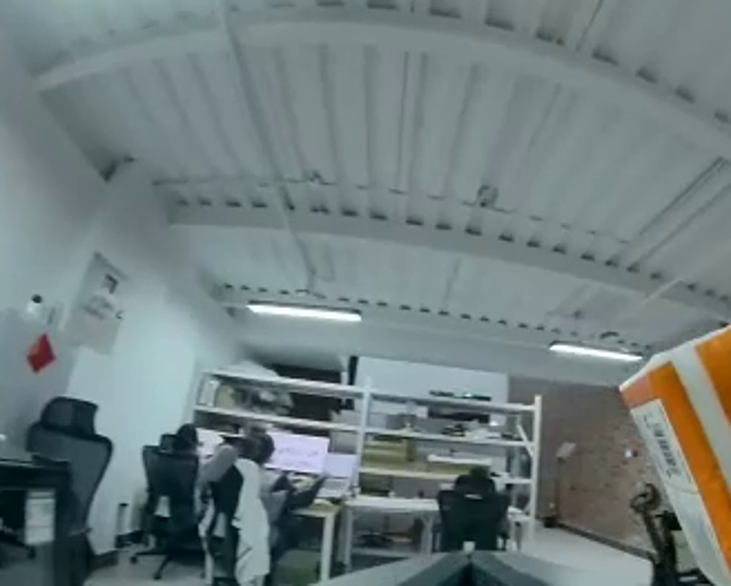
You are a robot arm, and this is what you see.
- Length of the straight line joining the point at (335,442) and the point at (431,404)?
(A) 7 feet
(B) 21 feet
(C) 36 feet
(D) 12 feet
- (A) 7 feet
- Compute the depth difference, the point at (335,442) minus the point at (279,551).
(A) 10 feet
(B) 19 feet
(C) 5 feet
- (A) 10 feet
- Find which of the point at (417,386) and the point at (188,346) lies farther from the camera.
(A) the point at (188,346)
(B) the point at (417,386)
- (B) the point at (417,386)
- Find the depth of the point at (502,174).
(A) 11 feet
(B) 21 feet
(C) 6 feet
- (A) 11 feet
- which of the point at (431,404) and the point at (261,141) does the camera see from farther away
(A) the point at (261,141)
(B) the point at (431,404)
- (B) the point at (431,404)
